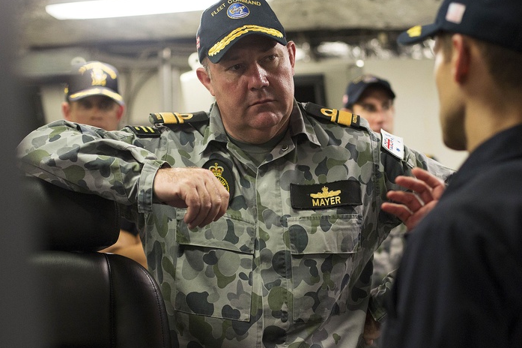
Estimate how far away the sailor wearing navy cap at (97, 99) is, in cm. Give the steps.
Edge pixels: (93, 61), (93, 126)
Physical size ≈ 25.1 cm
Size in the image = 126 - 61 = 65 px
Focal length ≈ 670 px
Depth = focal length × physical size / size in the image = 670 × 25.1 / 65 = 258.7 cm
